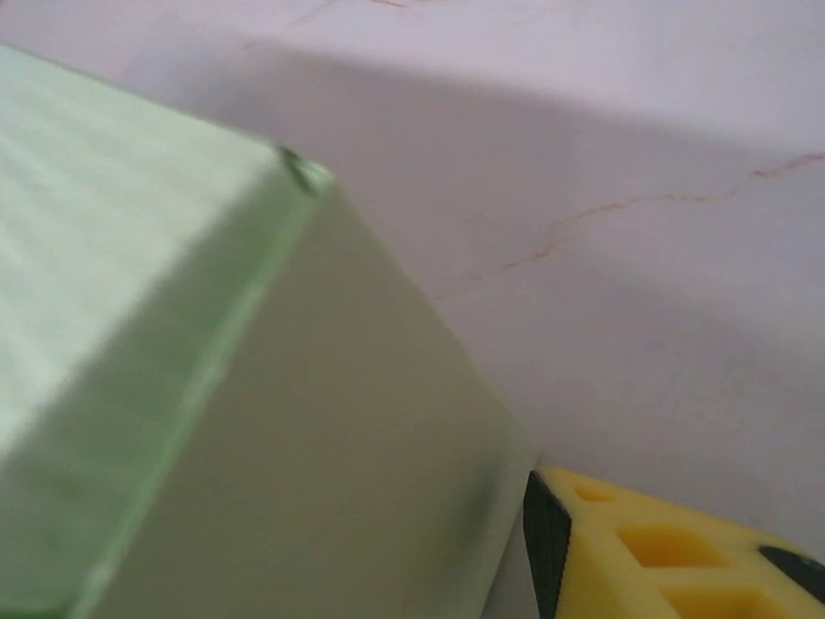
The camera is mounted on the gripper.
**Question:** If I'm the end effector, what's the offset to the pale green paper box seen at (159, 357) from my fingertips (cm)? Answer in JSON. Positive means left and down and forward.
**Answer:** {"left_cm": 2.2, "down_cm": -5.0, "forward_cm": -3.3}

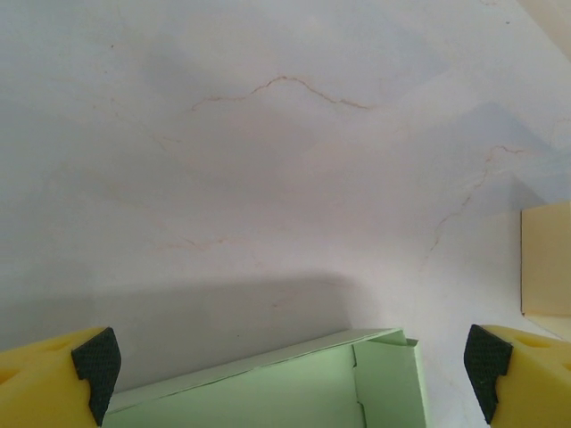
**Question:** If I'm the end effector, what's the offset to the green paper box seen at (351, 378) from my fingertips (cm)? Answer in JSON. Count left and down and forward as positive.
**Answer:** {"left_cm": -3.4, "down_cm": 9.3, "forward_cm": 6.5}

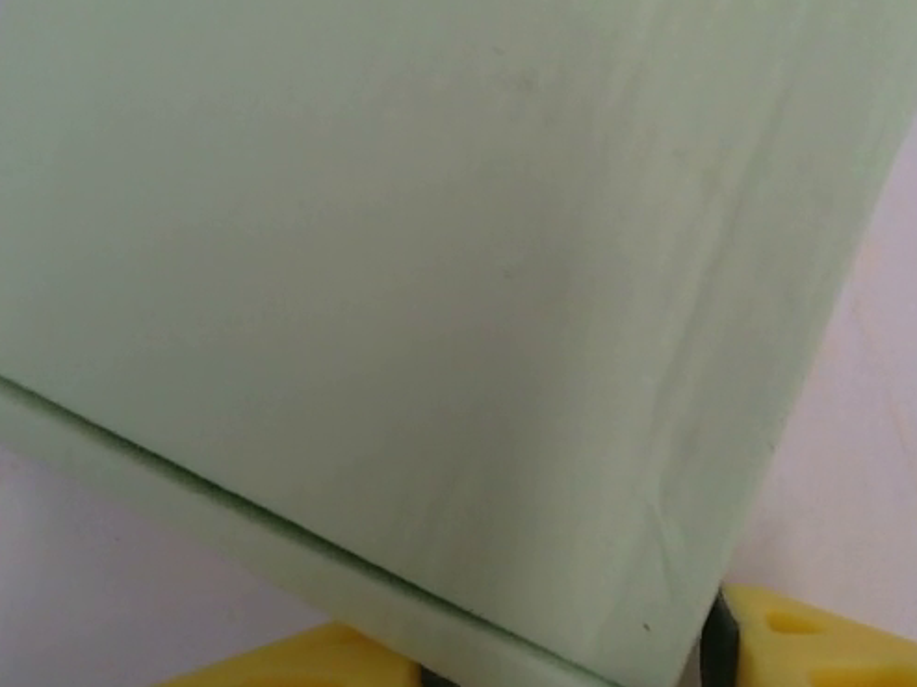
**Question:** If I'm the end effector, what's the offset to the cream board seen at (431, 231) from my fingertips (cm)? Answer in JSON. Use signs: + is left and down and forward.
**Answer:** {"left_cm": 1.6, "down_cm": -5.1, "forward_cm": 0.5}

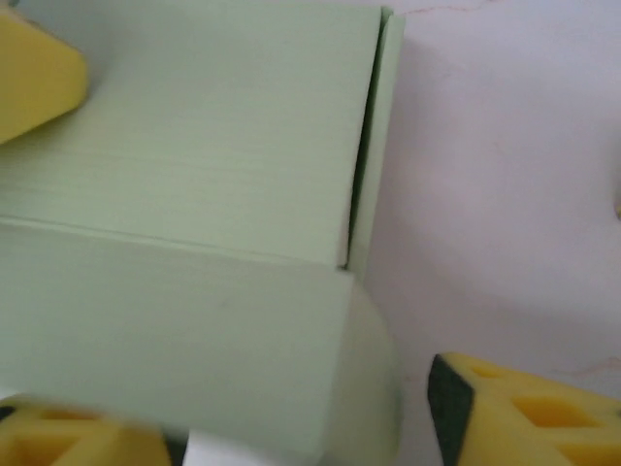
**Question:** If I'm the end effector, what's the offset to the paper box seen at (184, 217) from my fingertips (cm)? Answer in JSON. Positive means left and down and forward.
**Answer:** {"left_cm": 3.2, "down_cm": -3.3, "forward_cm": 1.7}

